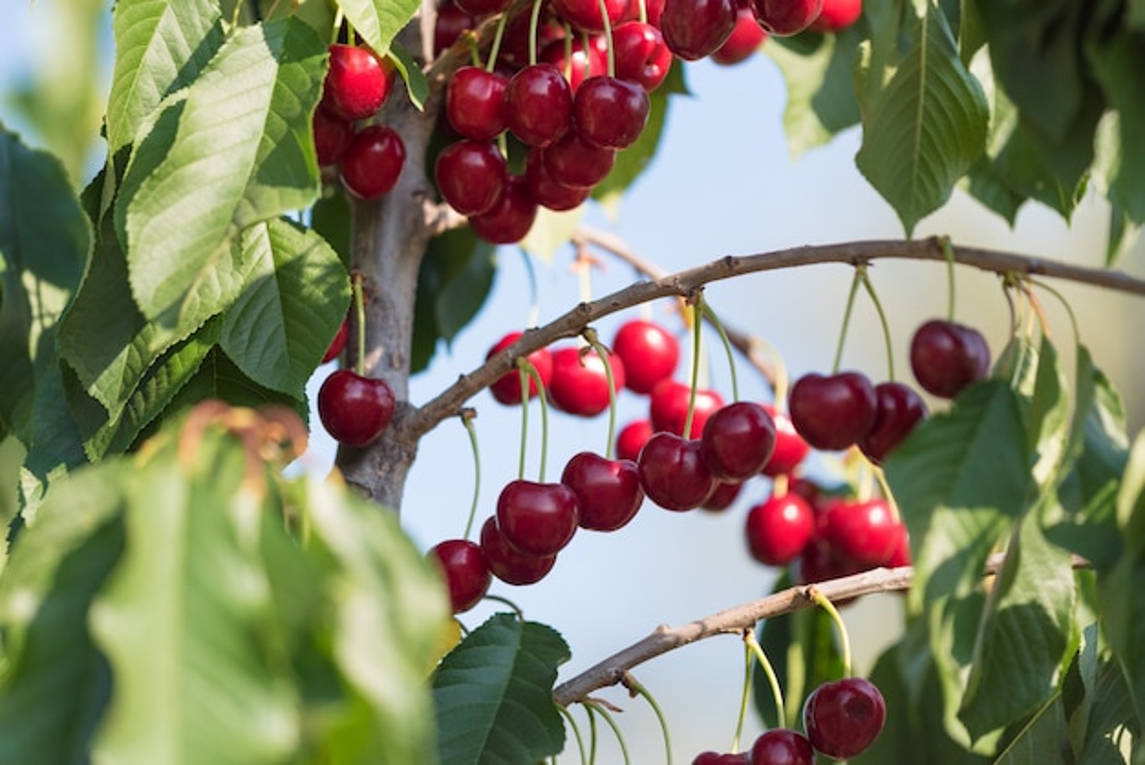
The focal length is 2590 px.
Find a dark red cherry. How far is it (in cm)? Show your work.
Pixel: (833, 409)
Endpoints: (791, 412), (873, 405)
Span in pixels = sqrt((873 - 791)**2 + (412 - 405)**2) = 82 px
Physical span ~ 2.1 cm
Depth = focal length * physical span / span in pixels = 2590 * 2.1 / 82 = 66.3 cm
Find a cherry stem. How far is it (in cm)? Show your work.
Pixel: (476, 467)
Endpoints: (469, 537), (470, 409)
Span in pixels = sqrt((470 - 469)**2 + (537 - 409)**2) = 128 px
Physical span ~ 3.6 cm
Depth = focal length * physical span / span in pixels = 2590 * 3.6 / 128 = 72.8 cm
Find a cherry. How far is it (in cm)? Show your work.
Pixel: (844, 716)
Endpoints: (811, 742), (878, 690)
Span in pixels = sqrt((878 - 811)**2 + (742 - 690)**2) = 85 px
Physical span ~ 2.3 cm
Depth = focal length * physical span / span in pixels = 2590 * 2.3 / 85 = 70.1 cm
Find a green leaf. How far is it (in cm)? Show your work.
Pixel: (220, 161)
Endpoints: (136, 301), (308, 26)
Span in pixels = sqrt((308 - 136)**2 + (301 - 26)**2) = 324 px
Physical span ~ 7.7 cm
Depth = focal length * physical span / span in pixels = 2590 * 7.7 / 324 = 61.6 cm
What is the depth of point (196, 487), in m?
0.50
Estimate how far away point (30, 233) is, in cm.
70.6
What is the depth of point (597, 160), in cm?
73.0
